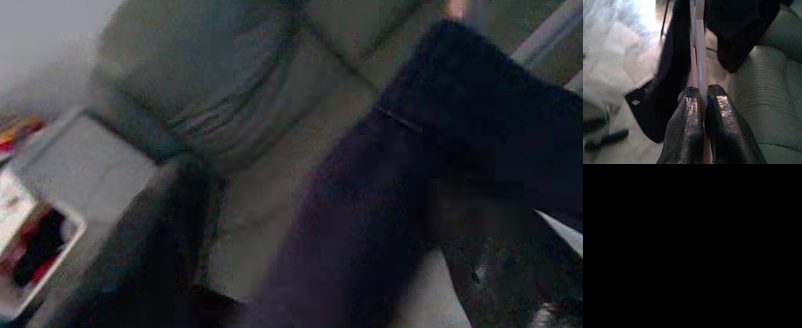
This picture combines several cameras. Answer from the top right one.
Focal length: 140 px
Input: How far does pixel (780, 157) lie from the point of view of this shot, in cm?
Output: roughly 41.6 cm
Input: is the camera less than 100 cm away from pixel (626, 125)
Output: yep
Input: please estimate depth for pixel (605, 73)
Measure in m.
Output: roughly 0.881 m
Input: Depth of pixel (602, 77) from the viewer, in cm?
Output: roughly 86.2 cm
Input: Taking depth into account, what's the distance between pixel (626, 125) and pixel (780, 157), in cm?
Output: roughly 71.2 cm
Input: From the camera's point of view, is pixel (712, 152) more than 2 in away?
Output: yep
